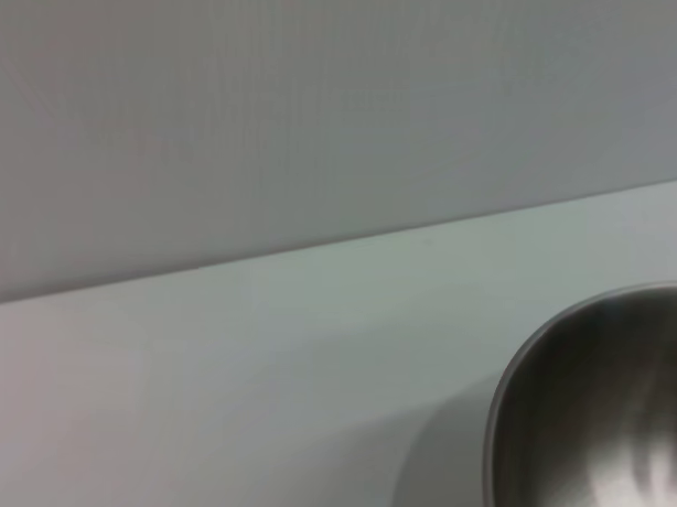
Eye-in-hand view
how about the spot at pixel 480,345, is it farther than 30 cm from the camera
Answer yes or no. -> Yes.
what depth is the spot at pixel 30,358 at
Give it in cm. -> Approx. 35.1 cm.
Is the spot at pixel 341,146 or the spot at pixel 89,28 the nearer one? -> The spot at pixel 89,28.
